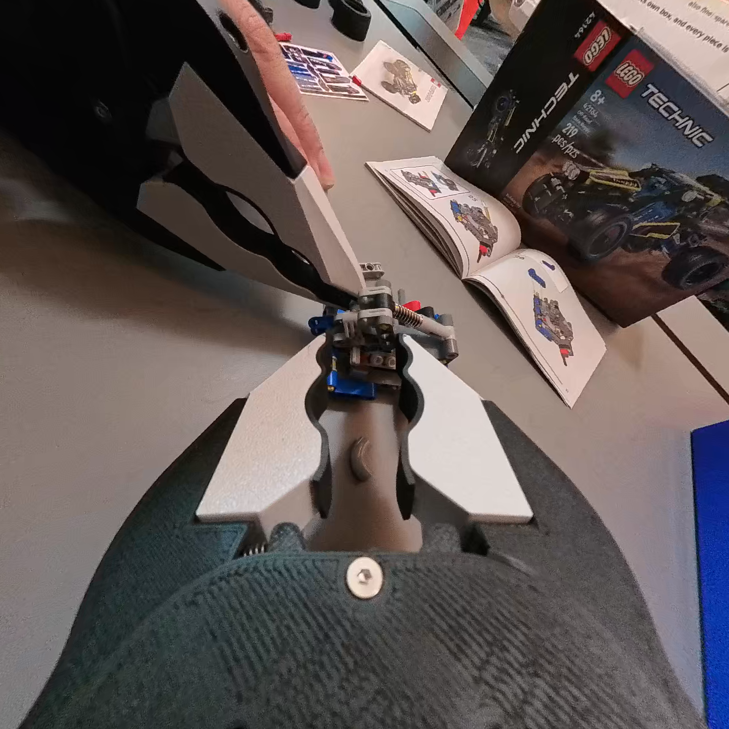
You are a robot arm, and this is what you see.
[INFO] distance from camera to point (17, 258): 5.4 inches.
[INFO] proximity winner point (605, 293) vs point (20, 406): Point (20, 406).
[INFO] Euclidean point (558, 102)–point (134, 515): 14.3 inches.
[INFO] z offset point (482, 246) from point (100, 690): 8.8 inches.
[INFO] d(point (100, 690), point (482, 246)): 11.8 inches.
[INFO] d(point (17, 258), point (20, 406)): 2.8 inches.
